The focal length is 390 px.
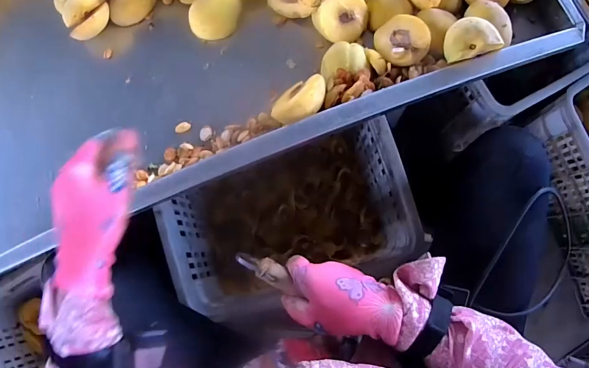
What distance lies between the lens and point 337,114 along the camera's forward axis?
0.382 m

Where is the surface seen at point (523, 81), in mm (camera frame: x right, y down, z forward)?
(511, -230, 746)

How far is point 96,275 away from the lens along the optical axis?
261 mm

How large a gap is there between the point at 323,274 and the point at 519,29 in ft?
1.422

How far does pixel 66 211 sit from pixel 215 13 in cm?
30.4

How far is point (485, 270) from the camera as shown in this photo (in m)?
0.361

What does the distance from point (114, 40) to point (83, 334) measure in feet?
1.344

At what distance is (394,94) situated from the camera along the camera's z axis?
38.0cm

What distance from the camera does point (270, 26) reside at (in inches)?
18.47

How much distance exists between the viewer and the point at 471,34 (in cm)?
35.8

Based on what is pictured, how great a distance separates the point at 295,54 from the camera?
1.496 ft

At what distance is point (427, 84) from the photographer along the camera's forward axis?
0.378 m

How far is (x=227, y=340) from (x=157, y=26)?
478mm

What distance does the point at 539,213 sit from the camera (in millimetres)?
360

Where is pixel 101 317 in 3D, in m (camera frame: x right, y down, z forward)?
(-0.146, 0.102, 0.262)

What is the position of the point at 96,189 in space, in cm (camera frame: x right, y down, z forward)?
(-15.1, 0.3, 27.3)

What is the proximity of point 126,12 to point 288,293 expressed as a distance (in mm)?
422
